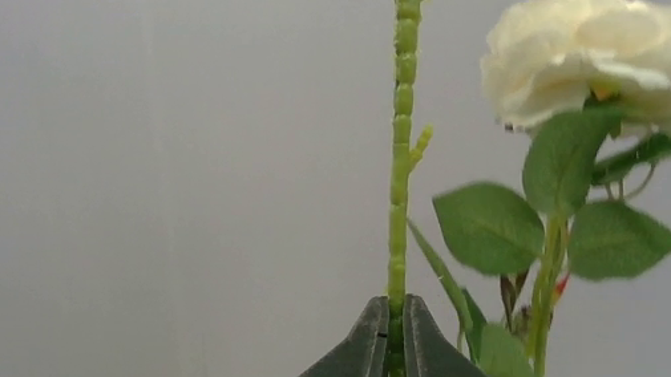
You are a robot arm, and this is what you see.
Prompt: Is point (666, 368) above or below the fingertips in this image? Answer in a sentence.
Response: Point (666, 368) appears below the fingertips in the image.

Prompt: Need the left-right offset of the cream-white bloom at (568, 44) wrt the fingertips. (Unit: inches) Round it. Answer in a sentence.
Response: The off-center distance of the cream-white bloom at (568, 44) from the gripper centerline is 2 inches right.

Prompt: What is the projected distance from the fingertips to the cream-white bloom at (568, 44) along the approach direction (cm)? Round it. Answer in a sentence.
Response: Projected onto the approach axis, the distance from the fingertips to the cream-white bloom at (568, 44) comes to 8 centimeters.

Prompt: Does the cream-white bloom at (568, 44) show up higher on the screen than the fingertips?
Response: Yes.

